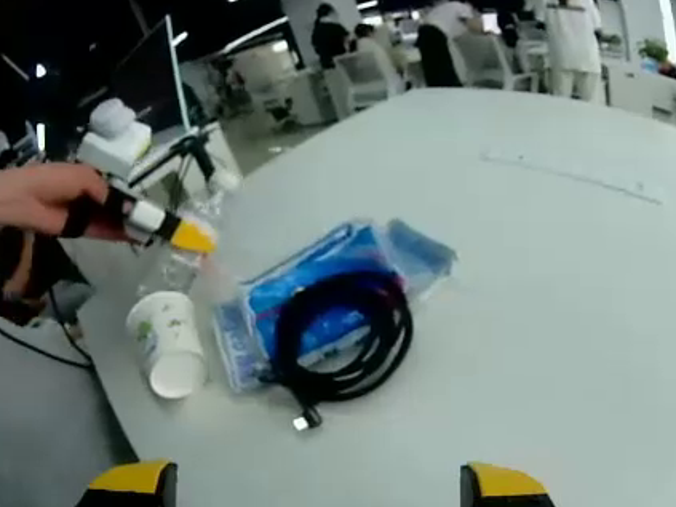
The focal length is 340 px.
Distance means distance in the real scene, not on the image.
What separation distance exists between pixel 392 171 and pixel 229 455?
44.4 cm

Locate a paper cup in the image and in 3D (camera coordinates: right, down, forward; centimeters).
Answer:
(167, 343), at (-13.7, 6.9, 23.9)

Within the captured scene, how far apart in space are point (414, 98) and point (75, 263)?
1663mm

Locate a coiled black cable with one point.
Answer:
[344, 330]

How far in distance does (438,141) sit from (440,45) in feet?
7.643

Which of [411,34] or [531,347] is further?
[411,34]

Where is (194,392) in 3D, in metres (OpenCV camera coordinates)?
(-0.124, 0.118, 0.256)

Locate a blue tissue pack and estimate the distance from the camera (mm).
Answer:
(336, 258), 297 mm

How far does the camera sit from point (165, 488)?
0.236 feet

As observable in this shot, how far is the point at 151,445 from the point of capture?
21.6cm

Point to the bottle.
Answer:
(171, 263)

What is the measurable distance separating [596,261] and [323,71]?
3.365m

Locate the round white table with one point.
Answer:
(616, 306)

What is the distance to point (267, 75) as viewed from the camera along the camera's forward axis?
4.202 m

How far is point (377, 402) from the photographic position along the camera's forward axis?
212 mm

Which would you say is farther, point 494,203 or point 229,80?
point 229,80

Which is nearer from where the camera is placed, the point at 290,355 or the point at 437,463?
the point at 437,463

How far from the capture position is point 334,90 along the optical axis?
3.113 m

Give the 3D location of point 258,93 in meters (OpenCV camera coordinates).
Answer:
(-1.046, -2.264, 4.256)

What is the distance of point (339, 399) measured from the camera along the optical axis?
8.36 inches

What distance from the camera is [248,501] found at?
0.168 metres

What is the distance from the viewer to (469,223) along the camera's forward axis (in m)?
0.356
